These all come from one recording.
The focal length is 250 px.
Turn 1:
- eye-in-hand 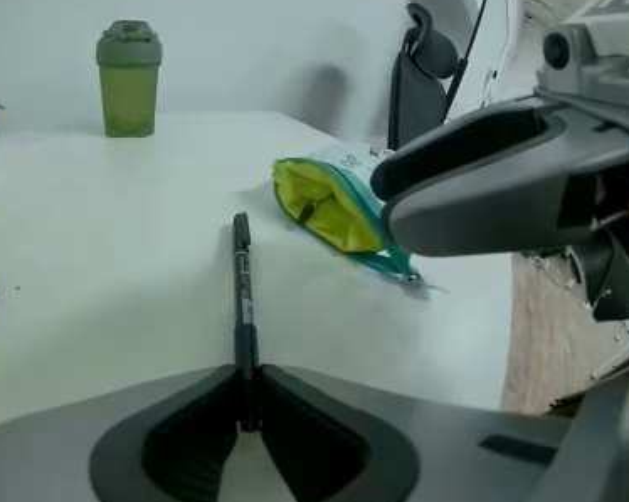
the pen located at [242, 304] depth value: 130 mm.
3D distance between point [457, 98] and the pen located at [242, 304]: 1463 mm.
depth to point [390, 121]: 590 mm.
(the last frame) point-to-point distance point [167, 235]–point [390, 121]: 602 mm.
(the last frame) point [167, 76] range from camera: 404 mm.
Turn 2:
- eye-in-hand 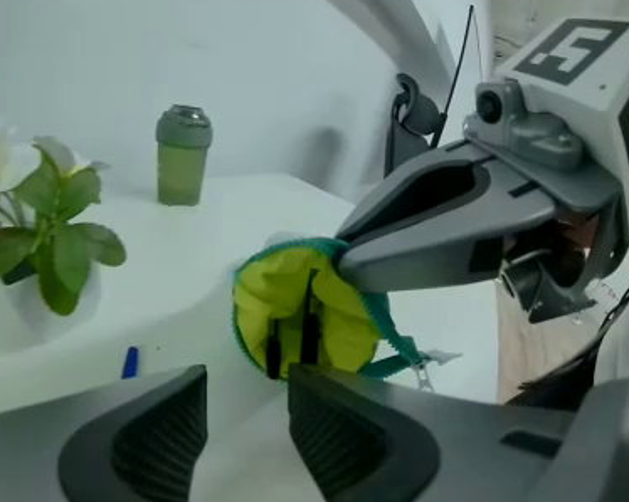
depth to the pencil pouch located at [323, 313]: 155 mm.
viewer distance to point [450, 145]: 154 mm.
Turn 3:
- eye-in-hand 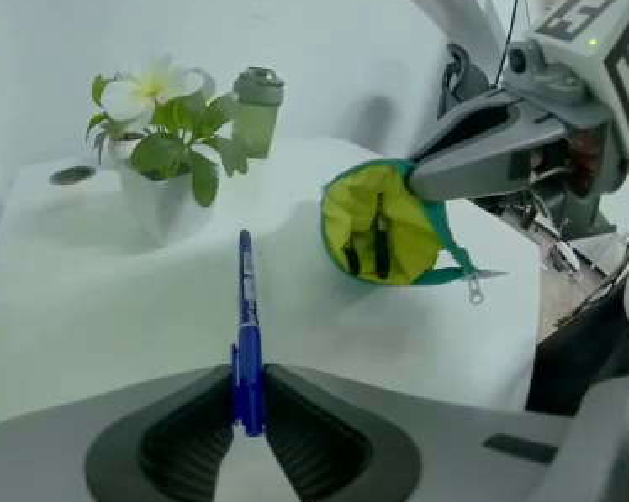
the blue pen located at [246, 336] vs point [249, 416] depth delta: 21 mm.
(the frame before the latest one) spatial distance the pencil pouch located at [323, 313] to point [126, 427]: 123 mm.
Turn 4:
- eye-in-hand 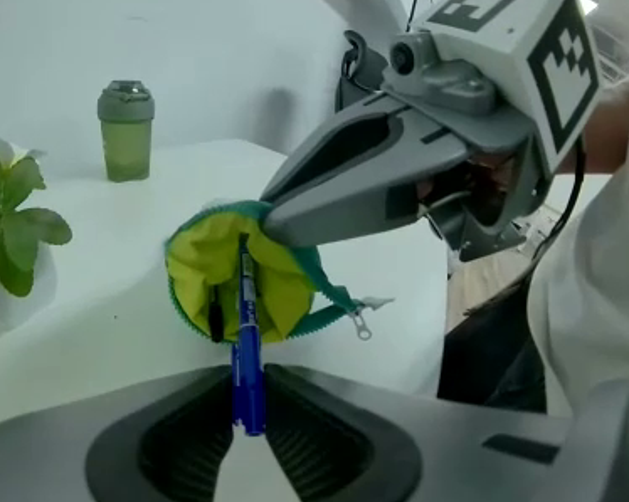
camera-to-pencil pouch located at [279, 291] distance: 160 mm.
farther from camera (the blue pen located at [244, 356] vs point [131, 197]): Point [131, 197].
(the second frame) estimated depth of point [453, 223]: 108 mm.
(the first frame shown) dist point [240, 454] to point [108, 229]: 168 mm.
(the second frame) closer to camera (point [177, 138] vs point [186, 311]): Point [186, 311].
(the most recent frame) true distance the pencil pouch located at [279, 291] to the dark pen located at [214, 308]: 42 mm.
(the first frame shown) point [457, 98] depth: 1114 mm.
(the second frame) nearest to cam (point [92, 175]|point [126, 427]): Point [126, 427].
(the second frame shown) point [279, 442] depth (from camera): 138 mm.
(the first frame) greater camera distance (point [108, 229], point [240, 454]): Point [108, 229].
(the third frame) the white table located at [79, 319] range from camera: 115 mm.
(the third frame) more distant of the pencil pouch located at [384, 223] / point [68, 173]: Point [68, 173].
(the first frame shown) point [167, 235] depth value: 163 mm.
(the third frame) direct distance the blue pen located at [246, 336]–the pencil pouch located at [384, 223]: 132 mm.
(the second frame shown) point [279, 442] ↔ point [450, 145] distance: 214 mm.
